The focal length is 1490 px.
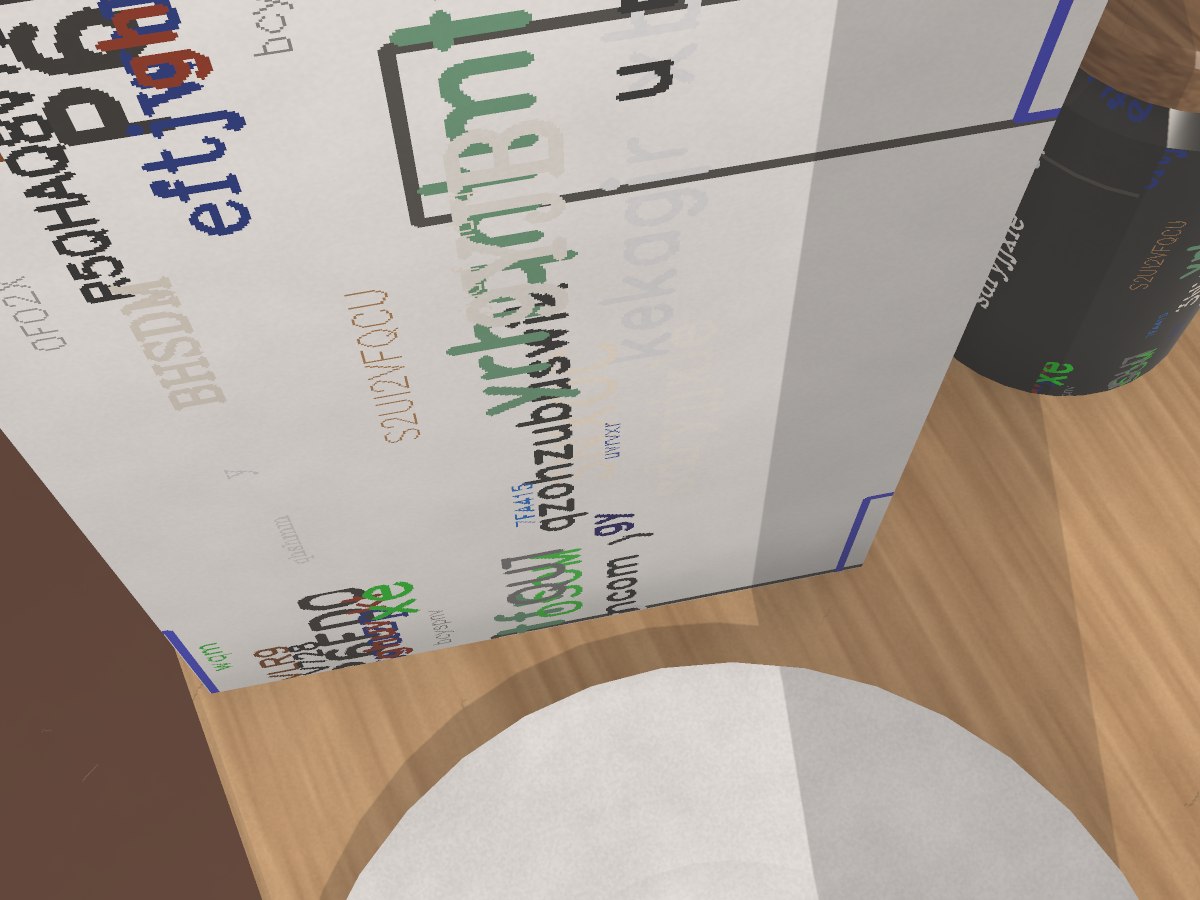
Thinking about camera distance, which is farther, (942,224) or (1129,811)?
(1129,811)

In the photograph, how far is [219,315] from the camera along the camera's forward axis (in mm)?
201

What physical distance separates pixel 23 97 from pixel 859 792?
22.1 cm

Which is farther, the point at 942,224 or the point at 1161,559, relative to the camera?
the point at 1161,559

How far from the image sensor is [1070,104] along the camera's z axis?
0.279 meters

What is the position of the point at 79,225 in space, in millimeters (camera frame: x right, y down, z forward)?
(-62, -27, 178)

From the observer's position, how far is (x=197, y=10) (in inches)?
5.96

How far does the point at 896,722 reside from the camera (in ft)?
1.022

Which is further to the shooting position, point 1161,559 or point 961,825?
point 1161,559

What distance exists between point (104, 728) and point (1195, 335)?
2.585 feet

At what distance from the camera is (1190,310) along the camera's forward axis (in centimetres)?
33.8

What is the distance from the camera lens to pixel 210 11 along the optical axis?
15.2 cm

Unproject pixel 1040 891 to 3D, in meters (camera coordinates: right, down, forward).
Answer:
(0.089, 0.089, 0.300)

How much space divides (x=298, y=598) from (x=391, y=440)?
0.213ft

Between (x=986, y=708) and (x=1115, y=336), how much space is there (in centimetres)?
8.8

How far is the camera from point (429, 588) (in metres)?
0.303

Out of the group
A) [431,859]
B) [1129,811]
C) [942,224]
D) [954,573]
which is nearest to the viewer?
[942,224]

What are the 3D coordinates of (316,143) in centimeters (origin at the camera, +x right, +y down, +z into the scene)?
(-3.3, -3.6, 17.3)

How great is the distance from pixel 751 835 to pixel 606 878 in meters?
0.032

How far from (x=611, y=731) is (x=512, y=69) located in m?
0.177

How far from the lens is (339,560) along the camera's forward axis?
0.924 feet

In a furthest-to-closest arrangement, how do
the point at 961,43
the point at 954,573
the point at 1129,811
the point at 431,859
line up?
the point at 954,573
the point at 1129,811
the point at 431,859
the point at 961,43

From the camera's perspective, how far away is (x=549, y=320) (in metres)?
0.219
